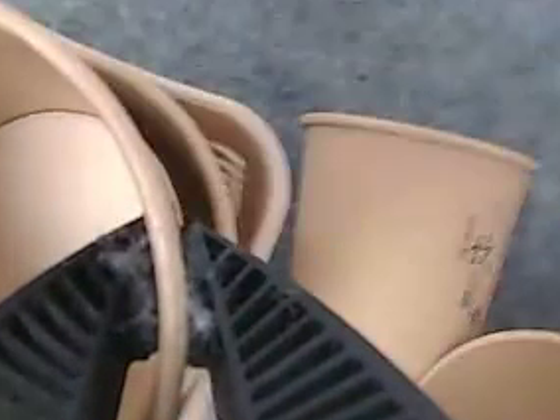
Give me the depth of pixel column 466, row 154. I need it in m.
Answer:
0.250 m
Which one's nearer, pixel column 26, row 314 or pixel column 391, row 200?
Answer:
Pixel column 26, row 314
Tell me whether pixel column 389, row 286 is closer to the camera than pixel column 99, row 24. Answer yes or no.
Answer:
Yes
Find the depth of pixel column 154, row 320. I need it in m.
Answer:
0.120 m
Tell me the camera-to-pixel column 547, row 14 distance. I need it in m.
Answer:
0.330 m
